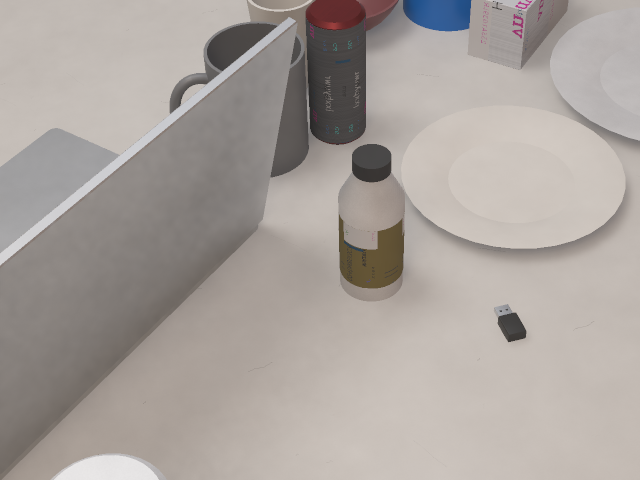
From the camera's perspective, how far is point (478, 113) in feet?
3.654

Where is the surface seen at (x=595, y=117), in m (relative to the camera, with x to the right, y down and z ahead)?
(0.258, -0.115, 1.103)

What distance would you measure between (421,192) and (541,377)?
21.8cm

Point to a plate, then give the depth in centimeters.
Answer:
[513,177], 105.9 centimeters

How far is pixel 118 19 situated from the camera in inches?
50.18

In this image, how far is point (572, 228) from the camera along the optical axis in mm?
996

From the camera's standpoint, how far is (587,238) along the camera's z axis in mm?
1004

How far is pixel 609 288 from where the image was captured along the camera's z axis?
0.960 meters

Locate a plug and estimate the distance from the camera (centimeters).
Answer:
(510,323), 92.3 centimeters

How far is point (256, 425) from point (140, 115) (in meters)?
0.402

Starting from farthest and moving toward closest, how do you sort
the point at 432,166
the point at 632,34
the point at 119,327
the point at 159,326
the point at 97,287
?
the point at 632,34 > the point at 432,166 > the point at 159,326 > the point at 119,327 > the point at 97,287

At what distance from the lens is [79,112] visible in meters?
1.154

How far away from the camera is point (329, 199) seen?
3.445ft

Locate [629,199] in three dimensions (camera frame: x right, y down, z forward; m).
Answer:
(0.273, -0.036, 1.039)

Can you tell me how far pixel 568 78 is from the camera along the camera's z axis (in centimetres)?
115.1

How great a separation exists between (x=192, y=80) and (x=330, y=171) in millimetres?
152

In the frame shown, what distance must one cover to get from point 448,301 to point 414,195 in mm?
118

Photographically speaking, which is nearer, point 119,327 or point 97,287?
point 97,287

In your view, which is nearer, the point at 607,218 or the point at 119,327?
the point at 119,327
